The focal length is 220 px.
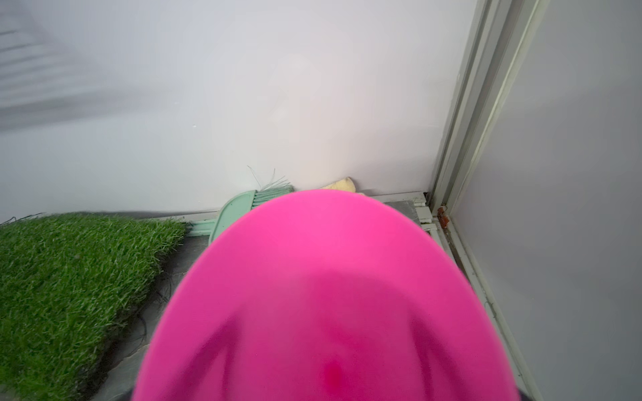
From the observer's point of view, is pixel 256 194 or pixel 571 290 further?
pixel 256 194

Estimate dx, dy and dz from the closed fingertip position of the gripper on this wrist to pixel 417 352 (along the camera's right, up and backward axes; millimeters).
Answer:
(36, -5, 9)

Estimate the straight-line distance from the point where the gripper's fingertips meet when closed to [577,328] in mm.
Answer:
218

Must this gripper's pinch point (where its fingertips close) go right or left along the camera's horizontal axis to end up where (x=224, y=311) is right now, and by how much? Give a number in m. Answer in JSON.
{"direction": "left", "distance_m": 0.038}

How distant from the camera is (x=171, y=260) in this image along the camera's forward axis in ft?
1.046

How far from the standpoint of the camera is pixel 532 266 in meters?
0.213

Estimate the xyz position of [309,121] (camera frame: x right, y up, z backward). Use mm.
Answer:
(-17, 87, -285)

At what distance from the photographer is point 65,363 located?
0.709 ft

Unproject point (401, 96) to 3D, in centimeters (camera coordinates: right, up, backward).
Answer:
(9.1, 10.6, -25.9)

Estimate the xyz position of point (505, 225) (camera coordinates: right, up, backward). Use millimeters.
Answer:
(198, -31, -244)

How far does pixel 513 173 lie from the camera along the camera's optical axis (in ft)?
0.751

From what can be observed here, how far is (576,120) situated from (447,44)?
12.5 centimetres

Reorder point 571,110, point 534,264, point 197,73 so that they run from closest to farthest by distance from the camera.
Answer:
point 571,110, point 534,264, point 197,73

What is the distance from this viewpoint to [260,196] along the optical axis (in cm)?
35.4

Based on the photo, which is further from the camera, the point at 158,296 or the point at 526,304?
the point at 158,296

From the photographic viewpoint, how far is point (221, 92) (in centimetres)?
26.1

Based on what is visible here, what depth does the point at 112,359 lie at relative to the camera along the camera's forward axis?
24.7 centimetres

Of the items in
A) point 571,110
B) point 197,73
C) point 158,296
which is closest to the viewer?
point 571,110

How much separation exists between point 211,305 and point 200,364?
16mm

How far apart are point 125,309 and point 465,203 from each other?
0.435 metres

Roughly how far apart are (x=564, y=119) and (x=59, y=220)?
63.3 centimetres

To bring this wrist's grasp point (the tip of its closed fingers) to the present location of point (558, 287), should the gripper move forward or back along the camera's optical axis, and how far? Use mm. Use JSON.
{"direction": "forward", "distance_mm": 93}

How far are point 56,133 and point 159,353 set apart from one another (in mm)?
394

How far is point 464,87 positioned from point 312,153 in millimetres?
191

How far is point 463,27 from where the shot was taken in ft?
0.717

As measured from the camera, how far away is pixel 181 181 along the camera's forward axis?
0.350m

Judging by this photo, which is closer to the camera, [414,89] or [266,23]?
[266,23]
